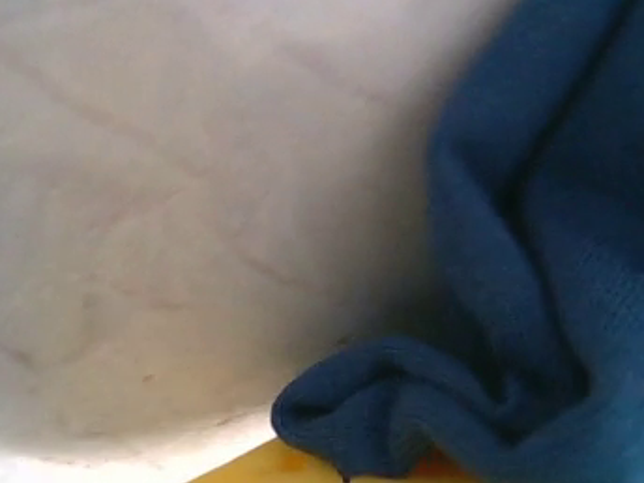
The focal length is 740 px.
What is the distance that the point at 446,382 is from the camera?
0.081 m

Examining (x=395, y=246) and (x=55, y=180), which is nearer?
(x=55, y=180)

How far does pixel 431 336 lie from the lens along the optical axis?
106mm

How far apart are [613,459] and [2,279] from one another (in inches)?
2.39

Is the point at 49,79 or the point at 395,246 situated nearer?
the point at 49,79

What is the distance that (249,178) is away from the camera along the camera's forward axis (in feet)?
0.248

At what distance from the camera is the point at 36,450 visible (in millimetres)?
86

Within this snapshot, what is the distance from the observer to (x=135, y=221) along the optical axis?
73mm

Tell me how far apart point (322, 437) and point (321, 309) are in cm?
1.6

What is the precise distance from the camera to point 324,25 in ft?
0.224

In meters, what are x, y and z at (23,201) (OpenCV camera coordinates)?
(-0.027, -0.004, 0.066)

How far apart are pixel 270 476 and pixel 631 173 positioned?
0.050m

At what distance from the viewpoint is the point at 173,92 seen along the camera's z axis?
6.6cm

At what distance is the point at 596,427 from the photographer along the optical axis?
0.233 ft

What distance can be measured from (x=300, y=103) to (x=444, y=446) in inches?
1.50

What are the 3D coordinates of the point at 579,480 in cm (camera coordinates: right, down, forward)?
(2.5, 2.3, 7.2)

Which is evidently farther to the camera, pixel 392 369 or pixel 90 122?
pixel 392 369

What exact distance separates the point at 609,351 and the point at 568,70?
0.030 metres

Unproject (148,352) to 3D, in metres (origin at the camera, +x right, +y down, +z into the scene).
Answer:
(-0.019, 0.012, 0.084)

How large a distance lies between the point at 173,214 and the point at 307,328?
0.089 feet

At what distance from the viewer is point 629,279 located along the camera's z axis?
0.075m
